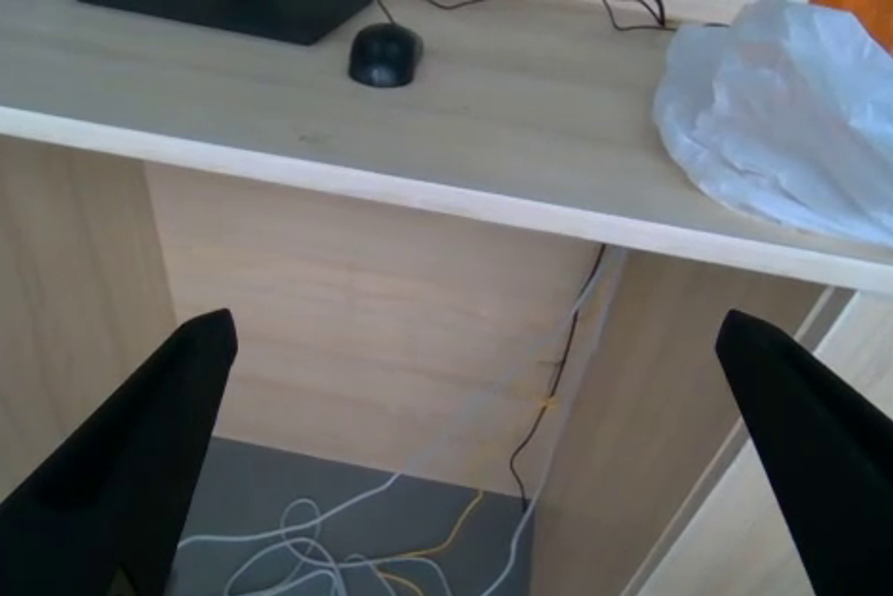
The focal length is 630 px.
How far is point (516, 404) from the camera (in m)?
1.123
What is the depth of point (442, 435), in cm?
120.8
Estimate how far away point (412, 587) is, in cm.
114.8
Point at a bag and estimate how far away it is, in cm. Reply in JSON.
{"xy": [840, 143], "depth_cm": 33.2}
